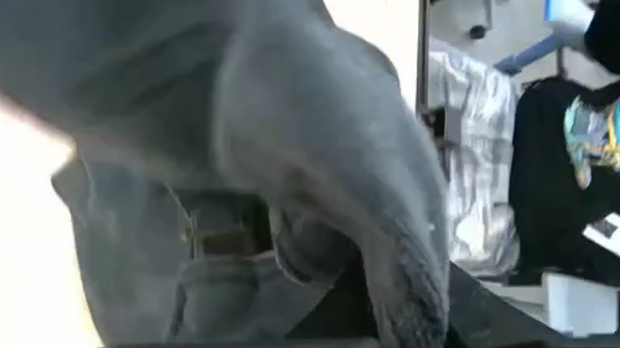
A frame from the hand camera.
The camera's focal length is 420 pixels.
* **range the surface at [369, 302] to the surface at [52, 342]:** 13 inches
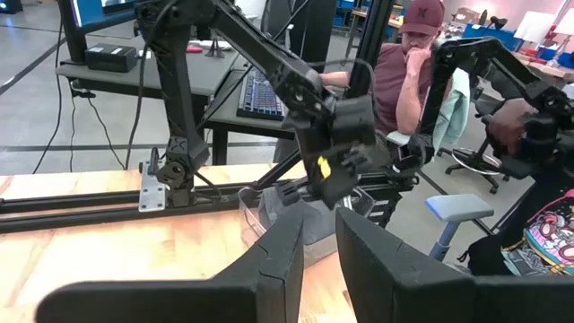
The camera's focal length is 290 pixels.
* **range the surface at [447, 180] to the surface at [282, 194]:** 102 inches
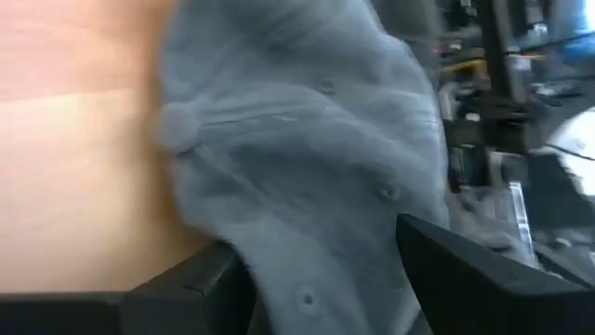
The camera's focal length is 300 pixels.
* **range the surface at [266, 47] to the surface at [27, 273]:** 4 inches
